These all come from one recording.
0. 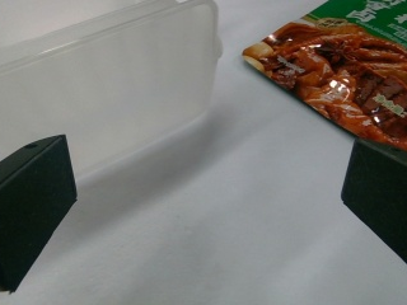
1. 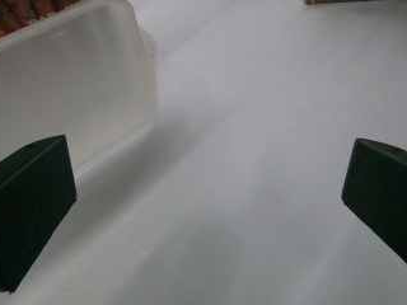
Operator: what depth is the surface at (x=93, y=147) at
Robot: I'd estimate 16.1 centimetres.
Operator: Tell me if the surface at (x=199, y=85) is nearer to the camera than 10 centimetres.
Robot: no
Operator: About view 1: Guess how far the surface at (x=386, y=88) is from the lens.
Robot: Maybe 19.9 centimetres.
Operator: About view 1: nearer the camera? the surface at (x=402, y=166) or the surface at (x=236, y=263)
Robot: The closer one is the surface at (x=402, y=166).
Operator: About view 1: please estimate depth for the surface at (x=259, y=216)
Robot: About 15.0 centimetres.
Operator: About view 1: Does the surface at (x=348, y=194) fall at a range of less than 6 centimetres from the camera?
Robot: no
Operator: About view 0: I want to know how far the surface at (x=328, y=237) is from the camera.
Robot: That's 15.5 centimetres.
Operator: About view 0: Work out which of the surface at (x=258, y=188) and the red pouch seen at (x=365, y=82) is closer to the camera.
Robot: The surface at (x=258, y=188), by the look of it.
